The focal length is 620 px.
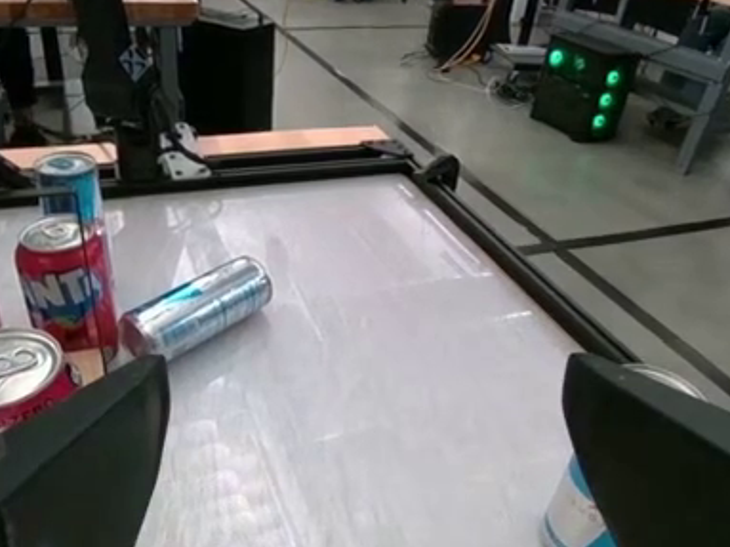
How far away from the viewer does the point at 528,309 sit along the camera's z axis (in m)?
0.647

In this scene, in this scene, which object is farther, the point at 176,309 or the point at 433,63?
the point at 433,63

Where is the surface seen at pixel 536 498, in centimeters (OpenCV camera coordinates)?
(12.1, 16.0, 44.8)

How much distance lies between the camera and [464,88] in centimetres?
460.2

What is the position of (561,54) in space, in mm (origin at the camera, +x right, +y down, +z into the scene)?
(1187, -1337, 3920)

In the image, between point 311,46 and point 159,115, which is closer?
point 159,115

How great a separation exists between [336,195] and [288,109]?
3.203 meters

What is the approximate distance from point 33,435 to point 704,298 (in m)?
2.770

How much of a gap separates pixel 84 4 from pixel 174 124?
0.568 ft

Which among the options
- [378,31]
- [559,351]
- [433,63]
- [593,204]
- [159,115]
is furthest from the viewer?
[378,31]

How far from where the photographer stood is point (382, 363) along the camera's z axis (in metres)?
0.551

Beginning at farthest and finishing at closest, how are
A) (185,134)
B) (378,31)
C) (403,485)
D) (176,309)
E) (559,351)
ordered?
(378,31) → (185,134) → (559,351) → (176,309) → (403,485)

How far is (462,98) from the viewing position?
441.9 cm

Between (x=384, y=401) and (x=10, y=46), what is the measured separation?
7.074 feet

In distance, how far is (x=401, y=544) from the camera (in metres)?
0.402

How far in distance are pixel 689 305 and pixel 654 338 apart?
0.306 m

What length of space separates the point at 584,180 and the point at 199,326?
3.198m

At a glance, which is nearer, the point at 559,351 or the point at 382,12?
the point at 559,351

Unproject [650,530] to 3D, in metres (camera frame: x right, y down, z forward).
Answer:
(0.040, 0.036, 0.089)

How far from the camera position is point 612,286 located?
8.160 ft

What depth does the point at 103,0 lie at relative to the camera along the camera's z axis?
2.019ft

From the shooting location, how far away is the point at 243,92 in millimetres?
2977

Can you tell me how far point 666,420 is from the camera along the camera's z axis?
0.283ft
